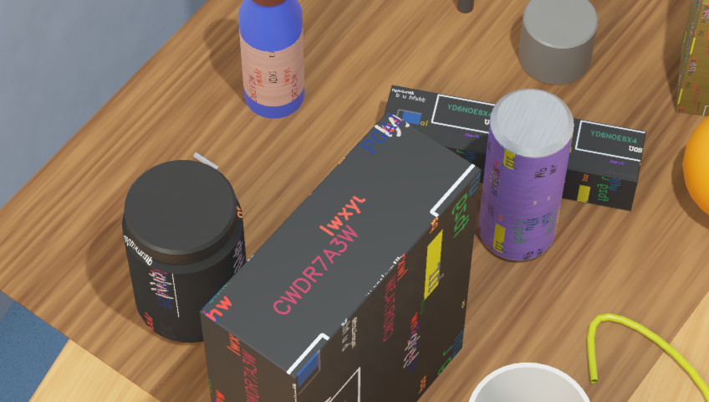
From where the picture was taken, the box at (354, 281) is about 3ft away.
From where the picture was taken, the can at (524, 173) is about 4ft away.
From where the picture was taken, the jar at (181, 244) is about 4ft away.
